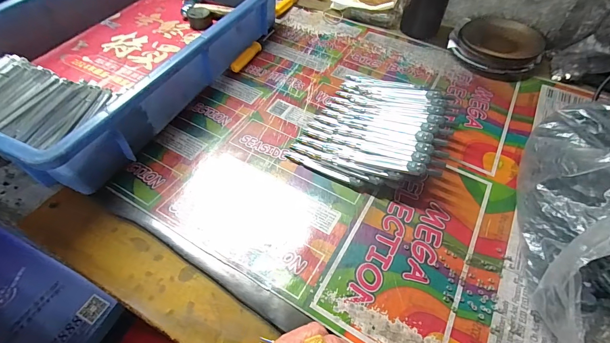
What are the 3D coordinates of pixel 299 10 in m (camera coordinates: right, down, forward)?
(-0.009, -0.293, 0.574)

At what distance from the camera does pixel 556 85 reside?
458 mm

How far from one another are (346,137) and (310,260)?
0.485ft

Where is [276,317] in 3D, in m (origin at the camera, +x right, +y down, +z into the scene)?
(-0.023, 0.119, 0.258)

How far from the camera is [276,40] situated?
513mm

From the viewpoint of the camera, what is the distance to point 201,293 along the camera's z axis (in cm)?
27.1

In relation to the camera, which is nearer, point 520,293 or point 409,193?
point 520,293

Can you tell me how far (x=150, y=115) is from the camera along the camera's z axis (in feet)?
1.136

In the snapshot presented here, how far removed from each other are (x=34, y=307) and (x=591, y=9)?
860 millimetres

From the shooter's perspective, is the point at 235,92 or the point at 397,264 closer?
the point at 397,264

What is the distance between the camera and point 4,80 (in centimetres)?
36.3

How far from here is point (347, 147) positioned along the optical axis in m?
0.352

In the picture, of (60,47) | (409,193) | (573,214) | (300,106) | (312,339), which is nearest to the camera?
(312,339)

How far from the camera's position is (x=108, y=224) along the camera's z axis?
307mm

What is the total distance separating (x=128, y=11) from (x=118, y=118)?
1.157 ft

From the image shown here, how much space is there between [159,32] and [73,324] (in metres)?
0.439

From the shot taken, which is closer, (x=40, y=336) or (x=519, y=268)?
(x=519, y=268)

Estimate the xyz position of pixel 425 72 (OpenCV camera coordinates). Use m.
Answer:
(0.181, -0.148, 0.474)

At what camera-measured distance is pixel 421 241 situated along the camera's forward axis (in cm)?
30.7

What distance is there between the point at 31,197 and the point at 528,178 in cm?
51.7

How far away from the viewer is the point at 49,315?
0.411 meters

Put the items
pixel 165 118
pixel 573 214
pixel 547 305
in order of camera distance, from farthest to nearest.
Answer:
1. pixel 165 118
2. pixel 573 214
3. pixel 547 305

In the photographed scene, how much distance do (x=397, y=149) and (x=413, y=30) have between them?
299 millimetres
